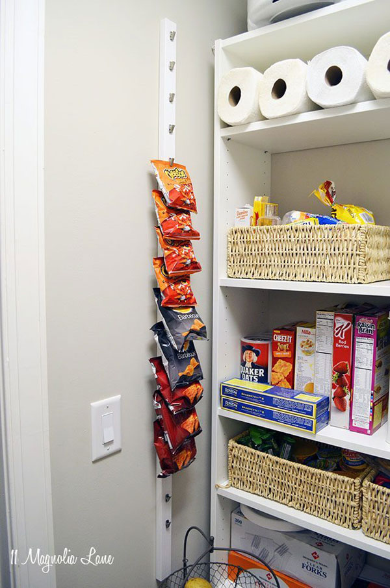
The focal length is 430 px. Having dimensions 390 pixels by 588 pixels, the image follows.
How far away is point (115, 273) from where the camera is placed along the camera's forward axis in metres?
0.98

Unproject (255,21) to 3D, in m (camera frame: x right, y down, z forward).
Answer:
(0.15, -0.68, 1.08)

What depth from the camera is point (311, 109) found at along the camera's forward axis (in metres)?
1.03

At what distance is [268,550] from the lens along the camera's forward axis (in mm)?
1178

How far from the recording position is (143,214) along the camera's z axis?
1.03 meters

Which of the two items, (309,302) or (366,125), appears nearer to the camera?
(366,125)

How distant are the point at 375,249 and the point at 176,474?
30.5 inches

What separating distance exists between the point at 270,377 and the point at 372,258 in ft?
1.41

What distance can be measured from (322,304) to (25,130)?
0.93 meters

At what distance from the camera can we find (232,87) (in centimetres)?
108

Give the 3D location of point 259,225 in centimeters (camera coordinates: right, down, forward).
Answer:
(18, -19, 118)

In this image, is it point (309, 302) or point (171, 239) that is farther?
point (309, 302)

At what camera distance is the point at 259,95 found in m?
1.05

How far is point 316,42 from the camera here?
1084 mm

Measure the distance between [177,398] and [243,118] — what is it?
0.71 m

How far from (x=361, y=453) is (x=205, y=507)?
505 millimetres

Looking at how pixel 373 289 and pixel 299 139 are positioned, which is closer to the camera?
pixel 373 289

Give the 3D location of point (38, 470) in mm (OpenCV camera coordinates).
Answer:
(-300, 340, 828)

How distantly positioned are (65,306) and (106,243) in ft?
0.56

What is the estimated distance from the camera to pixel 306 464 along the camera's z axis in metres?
1.15

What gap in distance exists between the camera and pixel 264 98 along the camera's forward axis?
40.7 inches
